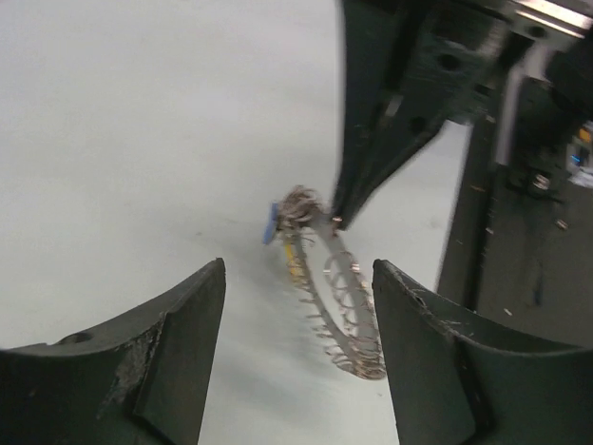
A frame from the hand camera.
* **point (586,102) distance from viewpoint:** 0.37 m.
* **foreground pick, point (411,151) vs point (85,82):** Point (411,151).
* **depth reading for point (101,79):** 0.49 m.
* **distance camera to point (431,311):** 0.09 m.
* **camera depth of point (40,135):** 0.45 m.
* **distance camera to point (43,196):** 0.41 m.
